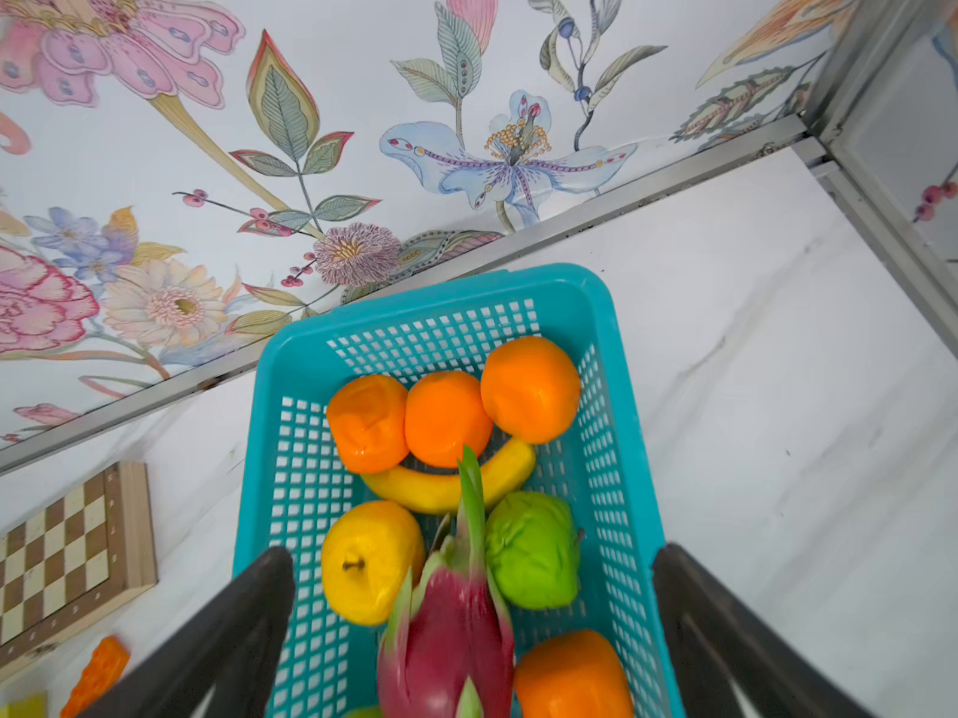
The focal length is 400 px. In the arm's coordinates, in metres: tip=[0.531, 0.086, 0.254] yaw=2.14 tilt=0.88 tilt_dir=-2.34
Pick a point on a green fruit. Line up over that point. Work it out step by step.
Green fruit: pixel (530, 532)
Going straight down, the gripper lands at: (543, 532)
Gap right in the picture ~ -0.008 m
Gap up in the picture ~ 0.000 m
Picture right, in the arm's axes = (cos(yaw), sin(yaw)) = (cos(2.14), sin(2.14)) = (-0.539, 0.842)
Picture up, in the arm's axes = (-sin(yaw), cos(yaw)) = (-0.842, -0.539)
Move = gap right * picture right + gap up * picture up = -0.008 * (-0.539, 0.842) + 0.000 * (-0.842, -0.539) = (0.004, -0.007) m
Goal = tip + move = (0.531, 0.086) + (0.004, -0.007) = (0.535, 0.079) m
Length of the move = sqrt(0.004**2 + (-0.007)**2) = 0.008 m
Lined up to begin with (within 0.02 m)? 0.008 < 0.02, so yes
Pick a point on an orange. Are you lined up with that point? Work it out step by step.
Orange: pixel (530, 380)
Going straight down, the gripper lands at: (543, 532)
Gap right in the picture ~ 0.000 m
Gap up in the picture ~ 0.090 m
Picture right, in the arm's axes = (cos(yaw), sin(yaw)) = (cos(2.14), sin(2.14)) = (-0.539, 0.842)
Picture up, in the arm's axes = (-sin(yaw), cos(yaw)) = (-0.842, -0.539)
Move = gap right * picture right + gap up * picture up = 0.000 * (-0.539, 0.842) + 0.090 * (-0.842, -0.539) = (-0.076, -0.049) m
Goal = tip + move = (0.531, 0.086) + (-0.076, -0.049) = (0.455, 0.037) m
Length of the move = sqrt((-0.076)**2 + (-0.049)**2) = 0.090 m
Lined up (within 0.02 m)? 0.090 >= 0.02, so no
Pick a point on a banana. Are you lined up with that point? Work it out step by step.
Banana: pixel (422, 492)
Going straight down, the gripper lands at: (543, 532)
Gap right in the picture ~ -0.094 m
Gap up in the picture ~ 0.026 m
Picture right, in the arm's axes = (cos(yaw), sin(yaw)) = (cos(2.14), sin(2.14)) = (-0.539, 0.842)
Picture up, in the arm's axes = (-sin(yaw), cos(yaw)) = (-0.842, -0.539)
Move = gap right * picture right + gap up * picture up = -0.094 * (-0.539, 0.842) + 0.026 * (-0.842, -0.539) = (0.029, -0.093) m
Goal = tip + move = (0.531, 0.086) + (0.029, -0.093) = (0.560, -0.007) m
Length of the move = sqrt(0.029**2 + (-0.093)**2) = 0.097 m
Lined up (within 0.02 m)? 0.097 >= 0.02, so no
